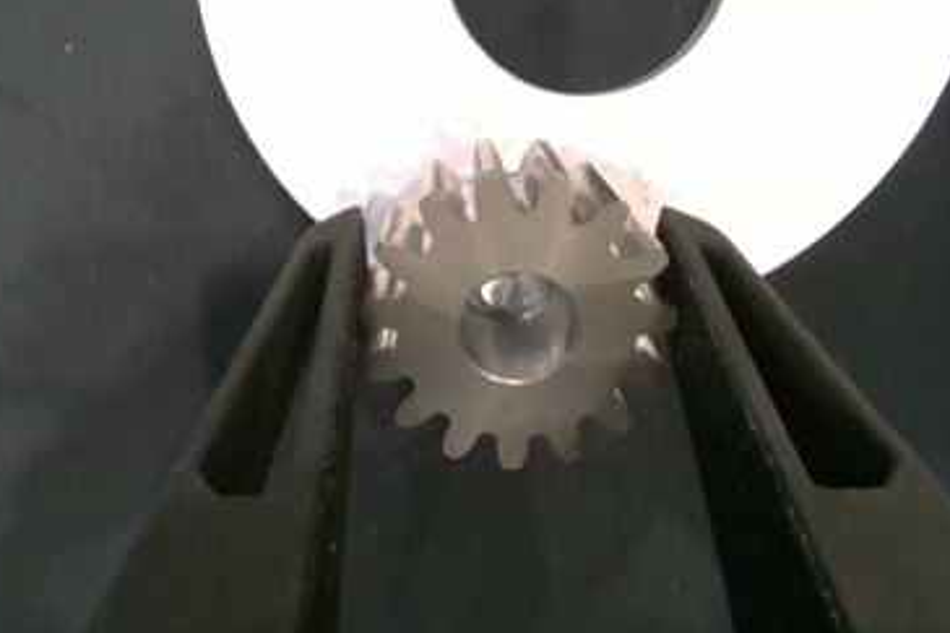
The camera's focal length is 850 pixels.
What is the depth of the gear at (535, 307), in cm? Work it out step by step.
Physical size ≈ 3.7 cm
Edges: (375, 276), (658, 332)
Size in the image = √((658 - 375)² + (332 - 276)²) = 288 px
Distance from the camera = focal length · physical size / size in the image = 850 · 3.7 / 288 = 10.9 cm
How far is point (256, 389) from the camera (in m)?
0.090
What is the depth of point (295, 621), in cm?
6.5
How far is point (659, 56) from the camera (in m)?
0.155
